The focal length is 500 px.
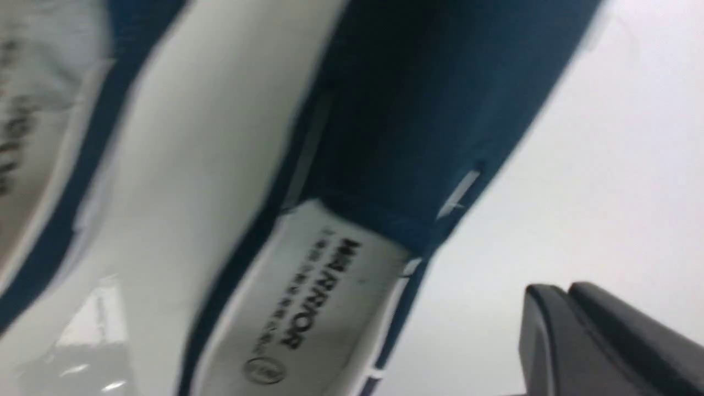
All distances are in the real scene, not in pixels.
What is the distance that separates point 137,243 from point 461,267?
0.144 m

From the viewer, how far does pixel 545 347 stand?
0.290 ft

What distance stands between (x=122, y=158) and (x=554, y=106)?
182mm

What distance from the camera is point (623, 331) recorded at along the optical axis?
0.090 m

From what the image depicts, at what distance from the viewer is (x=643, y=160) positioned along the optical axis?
0.790 feet

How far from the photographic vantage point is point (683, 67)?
22.8cm

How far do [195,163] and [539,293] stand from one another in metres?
0.144

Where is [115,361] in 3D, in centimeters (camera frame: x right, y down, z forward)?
(-10.7, 6.7, 21.8)

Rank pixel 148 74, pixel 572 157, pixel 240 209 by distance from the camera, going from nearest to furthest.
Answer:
pixel 148 74 < pixel 240 209 < pixel 572 157

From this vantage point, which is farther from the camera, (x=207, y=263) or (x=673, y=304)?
(x=673, y=304)

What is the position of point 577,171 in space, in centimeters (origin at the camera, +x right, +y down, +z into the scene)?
(10.2, -1.7, 23.6)

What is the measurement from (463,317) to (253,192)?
0.397 feet

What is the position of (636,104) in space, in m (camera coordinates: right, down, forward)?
(0.126, -0.047, 0.231)

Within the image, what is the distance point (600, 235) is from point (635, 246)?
0.89 inches

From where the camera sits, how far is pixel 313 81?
197 mm

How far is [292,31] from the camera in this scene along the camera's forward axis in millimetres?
190

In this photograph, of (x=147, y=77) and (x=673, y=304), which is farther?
(x=673, y=304)

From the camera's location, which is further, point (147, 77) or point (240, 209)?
point (240, 209)

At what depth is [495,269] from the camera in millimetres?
244

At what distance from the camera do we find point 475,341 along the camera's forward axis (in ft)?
0.838

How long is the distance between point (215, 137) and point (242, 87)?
22 millimetres

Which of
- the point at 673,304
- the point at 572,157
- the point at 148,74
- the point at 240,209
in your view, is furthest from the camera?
the point at 673,304

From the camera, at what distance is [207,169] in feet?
0.655
